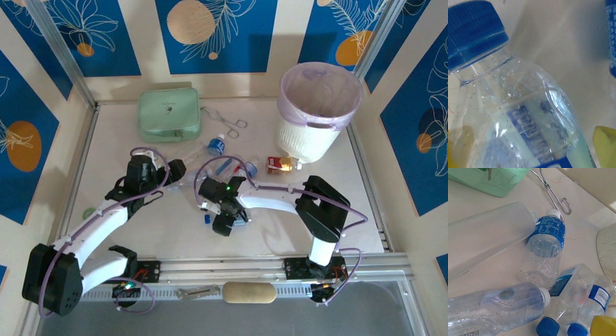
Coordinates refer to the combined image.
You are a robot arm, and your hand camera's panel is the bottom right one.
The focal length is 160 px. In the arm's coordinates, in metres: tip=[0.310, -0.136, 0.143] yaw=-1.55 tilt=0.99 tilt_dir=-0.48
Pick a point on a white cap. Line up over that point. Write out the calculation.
White cap: at (547, 297)
Where the gripper would land: (463, 326)
Error right in the image ≈ 0.128 m
Error up in the image ≈ 0.040 m
Image right, in the arm's axes = (cos(yaw), sin(yaw)) = (cos(-1.55), sin(-1.55)) = (0.021, -1.000)
Image up, in the arm's axes = (-sin(yaw), cos(yaw)) = (1.000, 0.021)
Move = error right · image right + error up · image up = 0.128 · (0.021, -1.000) + 0.040 · (1.000, 0.021) = (0.043, -0.127) m
Goal = tip + move = (0.310, -0.136) + (0.043, -0.127) = (0.353, -0.263) m
Distance to move = √(0.043² + (-0.127)²) = 0.134 m
Lined up to begin with (within 0.02 m)? 0.134 ≥ 0.02, so no
